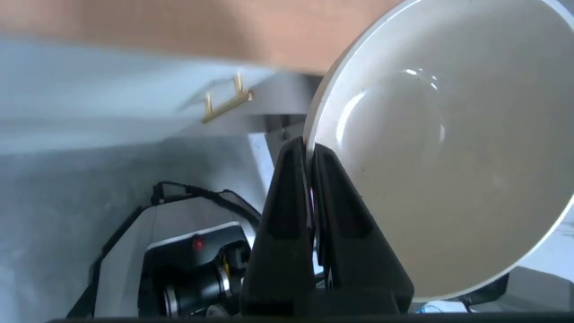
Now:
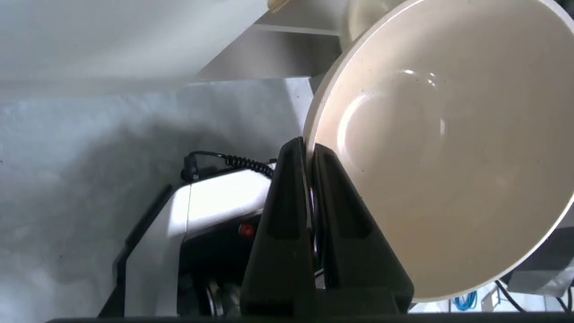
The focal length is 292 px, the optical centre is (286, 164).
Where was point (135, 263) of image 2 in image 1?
[108, 266]
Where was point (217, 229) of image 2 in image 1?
[175, 243]
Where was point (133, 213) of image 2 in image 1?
[108, 229]
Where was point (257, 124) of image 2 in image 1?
[217, 160]
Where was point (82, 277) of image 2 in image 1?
[62, 280]
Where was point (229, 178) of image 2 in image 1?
[187, 203]
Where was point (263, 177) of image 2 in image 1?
[215, 203]
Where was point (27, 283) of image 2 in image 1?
[16, 283]
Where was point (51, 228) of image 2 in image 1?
[41, 238]
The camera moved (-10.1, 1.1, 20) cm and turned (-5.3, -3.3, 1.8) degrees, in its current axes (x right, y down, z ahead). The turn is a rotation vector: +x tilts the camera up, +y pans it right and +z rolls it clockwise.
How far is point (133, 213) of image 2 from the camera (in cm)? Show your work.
Same point in image 1: (108, 229)
Lens distortion: small
With the camera's turn undone = (108, 229) rotated by (5.3, 3.3, -1.8) degrees = (135, 205)
Shift in y = 205 − 213 = -8 px, too small to triangulate
Depth ≈ 64.9 cm
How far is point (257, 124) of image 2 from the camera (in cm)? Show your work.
Same point in image 1: (217, 160)
Lens distortion: small
With the camera's turn undone = (217, 160) rotated by (5.3, 3.3, -1.8) degrees = (234, 135)
Shift in x = 234 − 257 = -23 px
Pixels from centre = 234 − 286 = -52 px
Depth = (focal length × move right − pixels from centre × move ahead) ÷ shift = (292 × (-10.1) − (-52) × 20) ÷ (-23) = (-2949.2 − (-1040)) ÷ (-23) = -1909.2 ÷ (-23) = 83.0 cm
